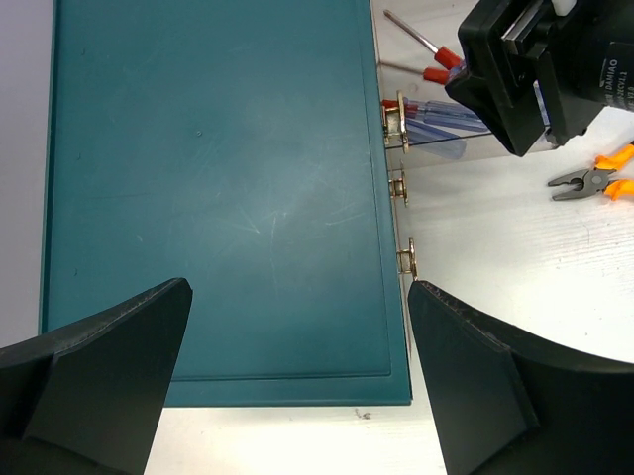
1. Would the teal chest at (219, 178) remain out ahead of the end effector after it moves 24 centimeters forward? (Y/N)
N
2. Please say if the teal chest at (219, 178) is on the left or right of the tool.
Left for the teal chest at (219, 178).
